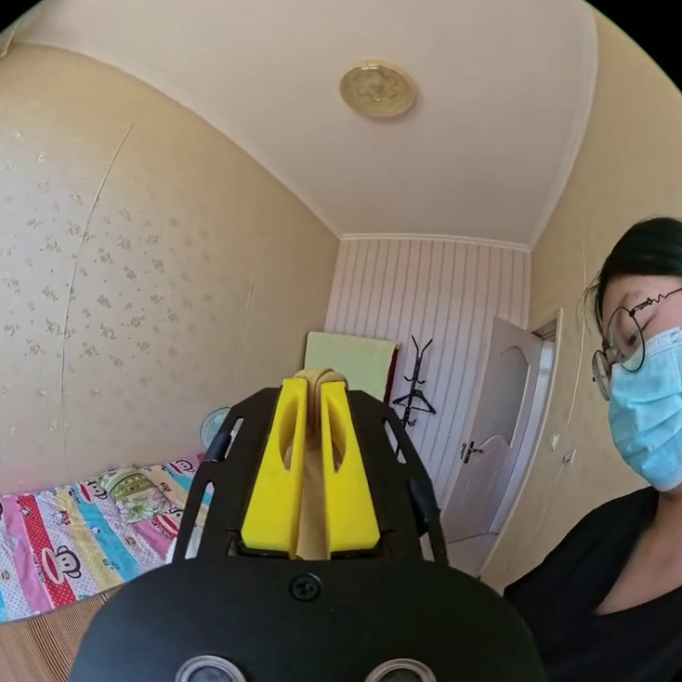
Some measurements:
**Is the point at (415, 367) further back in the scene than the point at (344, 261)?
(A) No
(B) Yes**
A

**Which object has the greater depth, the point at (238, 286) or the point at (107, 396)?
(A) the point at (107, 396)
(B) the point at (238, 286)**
B

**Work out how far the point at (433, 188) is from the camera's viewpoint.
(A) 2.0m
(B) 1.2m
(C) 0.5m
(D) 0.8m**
A

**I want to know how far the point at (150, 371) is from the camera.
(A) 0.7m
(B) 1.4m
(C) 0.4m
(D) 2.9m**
B

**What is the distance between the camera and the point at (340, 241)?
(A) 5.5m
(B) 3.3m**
B

